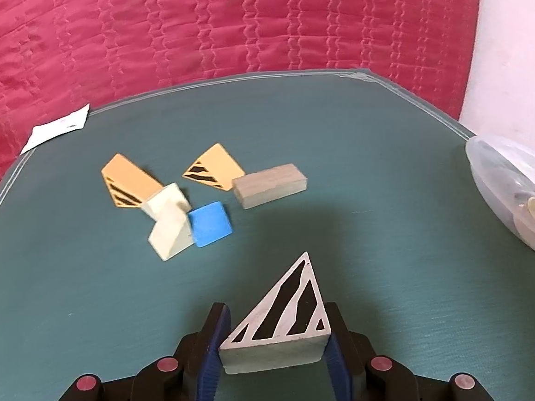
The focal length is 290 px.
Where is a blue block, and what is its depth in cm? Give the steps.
Pixel: (209, 222)
Endpoints: (192, 231), (227, 216)
Size in the image = sqrt((227 - 192)^2 + (231 - 216)^2) = 38 px
True size: about 2.9 cm
Distance from the camera = focal length * true size / size in the image = 290 * 2.9 / 38 = 22.1 cm
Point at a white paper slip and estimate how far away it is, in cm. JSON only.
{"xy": [43, 132], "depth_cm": 39.1}
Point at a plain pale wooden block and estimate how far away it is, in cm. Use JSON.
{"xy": [256, 189], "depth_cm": 23.4}
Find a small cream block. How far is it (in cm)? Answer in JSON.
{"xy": [171, 193], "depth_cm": 22.4}
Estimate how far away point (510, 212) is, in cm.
19.3
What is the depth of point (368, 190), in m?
0.257
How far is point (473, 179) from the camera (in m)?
0.278
